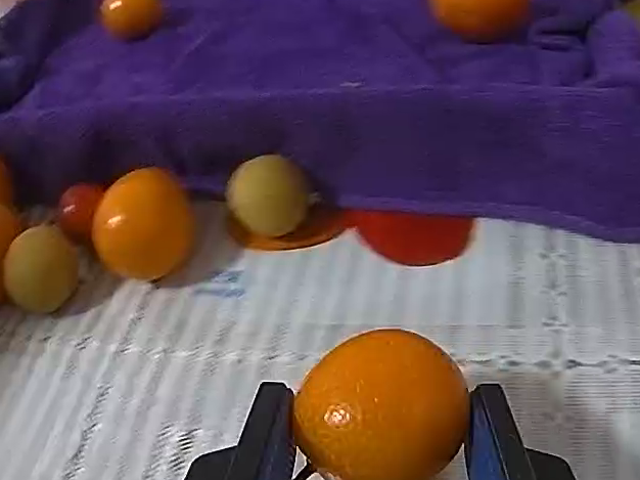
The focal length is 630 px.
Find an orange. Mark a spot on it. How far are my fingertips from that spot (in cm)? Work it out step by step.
Where the fingertips would meet: pixel (385, 415), depth ≈ 12.9 cm
Orange: pixel (381, 413), depth ≈ 10.3 cm
Forward = object depth - fingertip depth = 10.3 - 12.9 = -2.6 cm
Right of the fingertips ≈ -0.1 cm
Down from the fingertips ≈ -0.8 cm
Straight-line distance = √(forward² + right² + down²) = √((-2.6)² + (-0.1)² + (-0.8)²) = 2.7 cm
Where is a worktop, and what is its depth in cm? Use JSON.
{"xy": [573, 302], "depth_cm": 16.4}
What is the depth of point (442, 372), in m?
0.11
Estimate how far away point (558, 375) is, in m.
0.15
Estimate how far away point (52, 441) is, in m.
0.15
